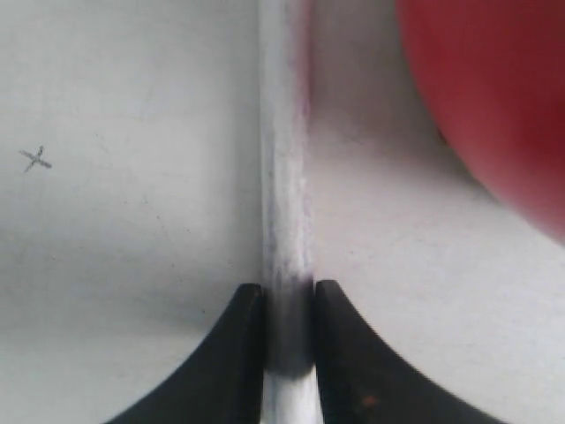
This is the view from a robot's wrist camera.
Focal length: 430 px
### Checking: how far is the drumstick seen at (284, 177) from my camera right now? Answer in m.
Approx. 0.122m.

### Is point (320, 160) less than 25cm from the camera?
Yes.

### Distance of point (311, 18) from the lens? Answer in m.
Approx. 0.122m.

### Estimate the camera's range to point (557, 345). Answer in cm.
Approx. 12.6cm.

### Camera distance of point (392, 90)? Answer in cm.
Approx. 12.3cm.

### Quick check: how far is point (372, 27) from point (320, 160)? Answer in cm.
Approx. 3.9cm.

